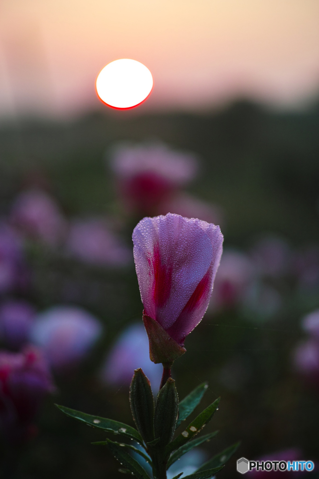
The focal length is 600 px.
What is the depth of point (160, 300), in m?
0.19
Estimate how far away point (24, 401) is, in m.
0.27
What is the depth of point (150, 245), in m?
0.19
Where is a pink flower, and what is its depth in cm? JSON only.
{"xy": [176, 271], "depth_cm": 18.7}
